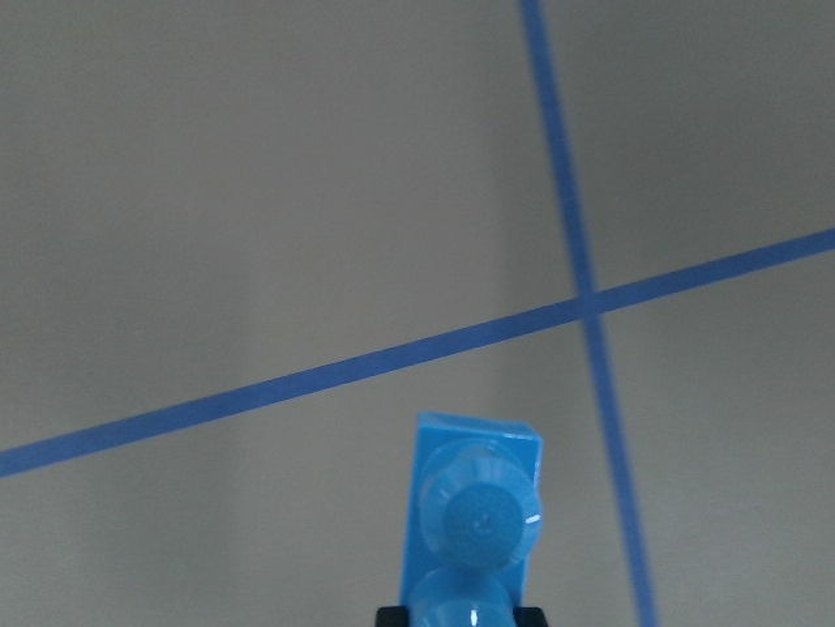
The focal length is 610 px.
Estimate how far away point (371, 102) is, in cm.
27.3
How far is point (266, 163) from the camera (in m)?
0.26
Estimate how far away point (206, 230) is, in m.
0.26
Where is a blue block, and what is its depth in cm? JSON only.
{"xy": [474, 523], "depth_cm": 13.9}
